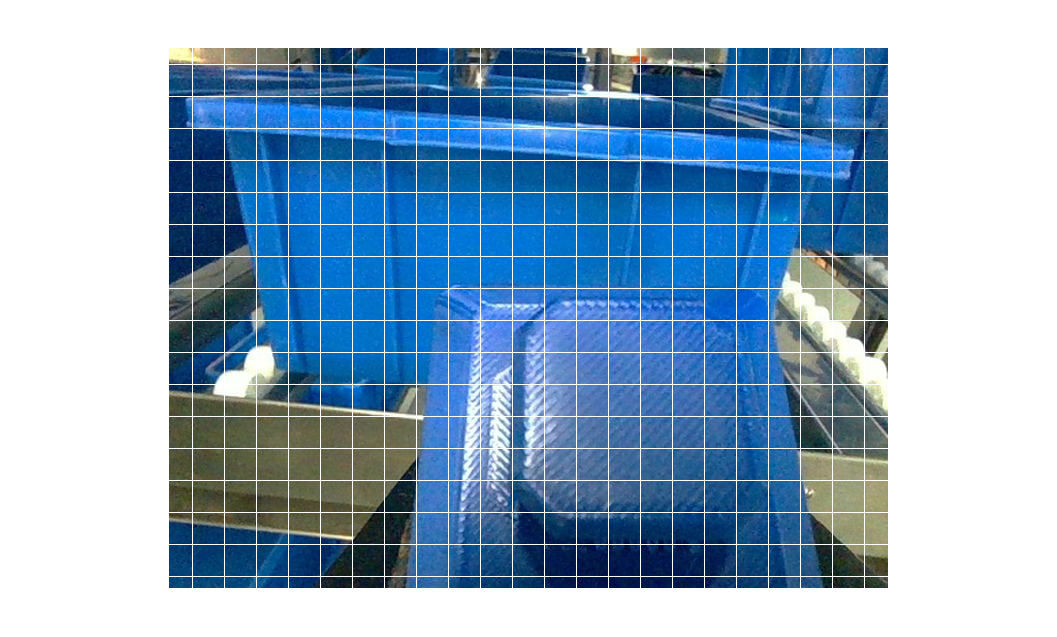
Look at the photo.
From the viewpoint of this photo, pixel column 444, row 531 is 6.1 cm away.
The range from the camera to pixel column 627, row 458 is 6.0 cm.
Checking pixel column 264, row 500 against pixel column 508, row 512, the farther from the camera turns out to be pixel column 264, row 500.
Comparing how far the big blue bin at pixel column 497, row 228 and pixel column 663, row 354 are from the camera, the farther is the big blue bin at pixel column 497, row 228.
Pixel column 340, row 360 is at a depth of 34.1 cm.
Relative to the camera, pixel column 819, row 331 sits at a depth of 53.4 cm.
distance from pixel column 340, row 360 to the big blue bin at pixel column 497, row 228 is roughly 13.2 cm
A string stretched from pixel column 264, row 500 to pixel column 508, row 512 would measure 30.6 cm.
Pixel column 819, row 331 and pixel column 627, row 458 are 54.8 cm apart.
